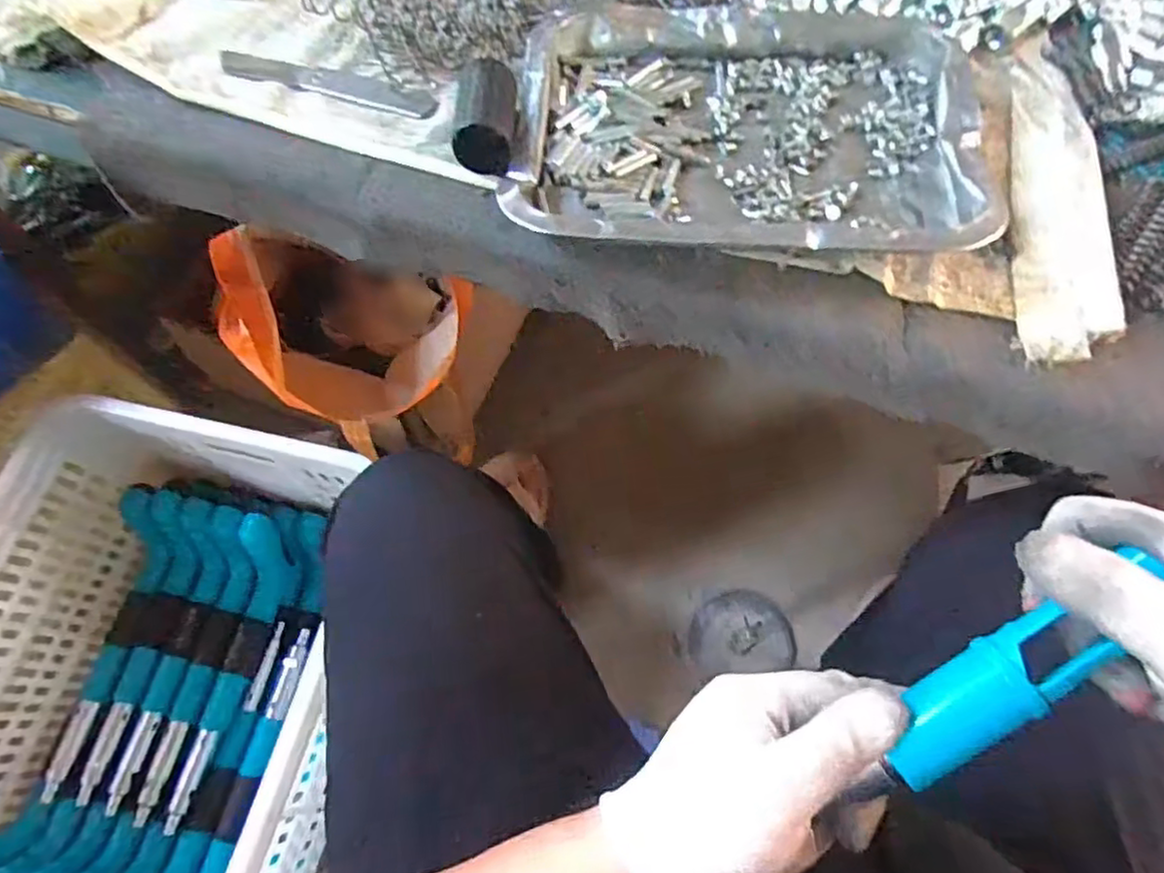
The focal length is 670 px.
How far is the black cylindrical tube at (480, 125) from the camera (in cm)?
38.2
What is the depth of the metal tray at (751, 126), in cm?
37.1
